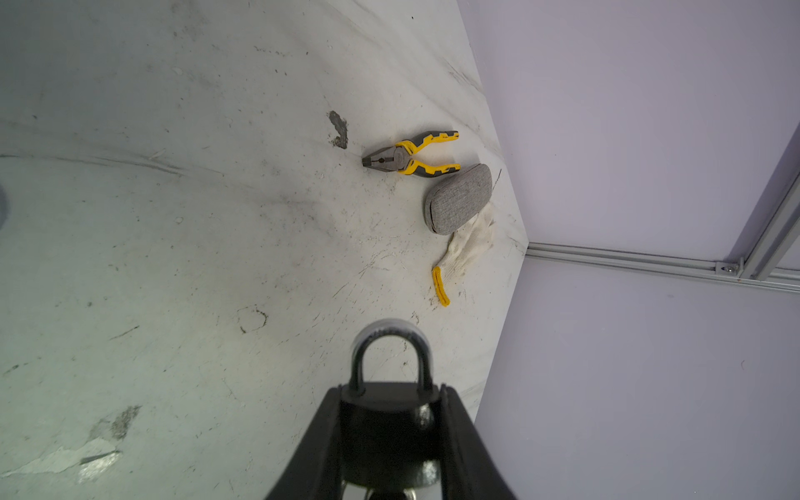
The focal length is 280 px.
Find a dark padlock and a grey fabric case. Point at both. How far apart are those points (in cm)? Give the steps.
Dark padlock: pixel (390, 412), depth: about 8.2 cm
Grey fabric case: pixel (456, 198), depth: about 36.7 cm
Difference in the image plane: about 13.3 cm
Depth difference = 36.7 - 8.2 = 28.5 cm
Straight-line distance = sqrt(difference in the image plane^2 + depth difference^2) = sqrt(13.3^2 + 28.5^2) = 31.5 cm
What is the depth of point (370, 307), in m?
0.317
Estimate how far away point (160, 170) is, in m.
0.168
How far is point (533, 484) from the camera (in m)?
0.545
